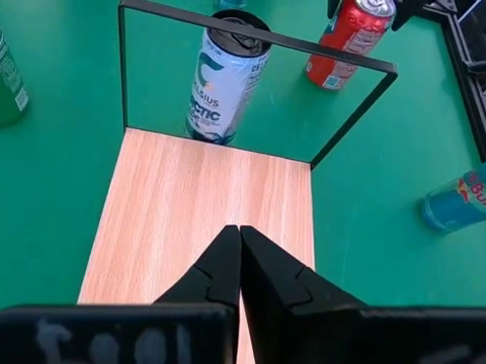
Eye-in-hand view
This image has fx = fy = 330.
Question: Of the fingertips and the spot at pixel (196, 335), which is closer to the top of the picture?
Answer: the fingertips

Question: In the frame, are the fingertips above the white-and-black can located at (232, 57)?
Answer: no

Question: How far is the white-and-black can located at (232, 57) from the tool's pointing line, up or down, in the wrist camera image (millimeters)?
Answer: 58 up

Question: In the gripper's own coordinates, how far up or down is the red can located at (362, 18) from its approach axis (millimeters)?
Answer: 104 up

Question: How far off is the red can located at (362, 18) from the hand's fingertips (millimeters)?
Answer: 395

